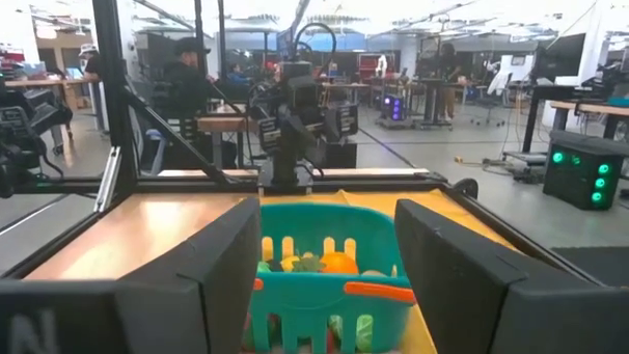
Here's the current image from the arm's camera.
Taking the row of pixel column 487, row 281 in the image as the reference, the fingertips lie above it.
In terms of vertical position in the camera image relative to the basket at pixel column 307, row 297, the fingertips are further up.
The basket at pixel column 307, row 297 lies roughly 0.185 meters from the fingertips.
